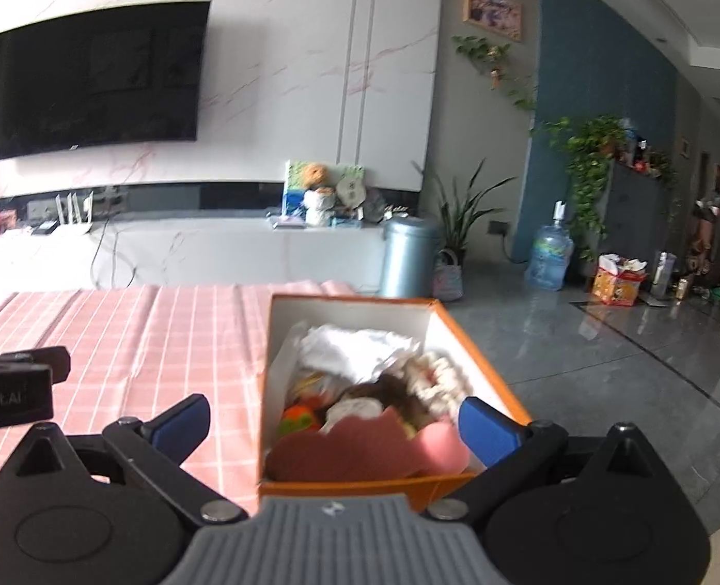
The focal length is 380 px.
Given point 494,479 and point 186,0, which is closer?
point 494,479

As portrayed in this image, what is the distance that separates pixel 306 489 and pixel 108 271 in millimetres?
1682

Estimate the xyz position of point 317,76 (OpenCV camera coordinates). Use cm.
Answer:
(-19.2, -106.6, 169.9)

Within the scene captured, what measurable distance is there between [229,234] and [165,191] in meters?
0.457

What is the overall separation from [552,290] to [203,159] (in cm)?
223.0

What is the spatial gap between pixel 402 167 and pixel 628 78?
232.7cm

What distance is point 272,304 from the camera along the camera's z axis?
45.5 centimetres

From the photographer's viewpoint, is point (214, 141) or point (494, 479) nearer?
point (494, 479)

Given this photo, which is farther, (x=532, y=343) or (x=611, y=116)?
(x=611, y=116)

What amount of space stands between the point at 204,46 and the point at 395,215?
1.248 meters

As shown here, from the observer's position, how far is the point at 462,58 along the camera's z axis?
1.898 meters

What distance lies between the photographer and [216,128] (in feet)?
5.395

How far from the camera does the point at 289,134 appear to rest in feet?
5.803

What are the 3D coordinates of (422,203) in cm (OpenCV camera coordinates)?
(35.4, -50.3, 214.5)

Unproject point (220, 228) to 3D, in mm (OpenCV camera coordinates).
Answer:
(-618, -290, 1639)

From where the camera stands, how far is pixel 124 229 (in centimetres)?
147.6

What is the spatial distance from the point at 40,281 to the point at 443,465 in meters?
1.893

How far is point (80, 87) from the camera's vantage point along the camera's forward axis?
123.6cm

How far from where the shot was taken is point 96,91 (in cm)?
127.6

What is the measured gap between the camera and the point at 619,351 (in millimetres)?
1644

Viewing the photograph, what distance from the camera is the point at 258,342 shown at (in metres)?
0.573

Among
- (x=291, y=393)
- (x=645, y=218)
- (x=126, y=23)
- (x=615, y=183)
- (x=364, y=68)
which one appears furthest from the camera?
(x=645, y=218)

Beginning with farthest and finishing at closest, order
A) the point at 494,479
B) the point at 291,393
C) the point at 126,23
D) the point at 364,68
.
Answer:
the point at 364,68 > the point at 126,23 > the point at 291,393 > the point at 494,479
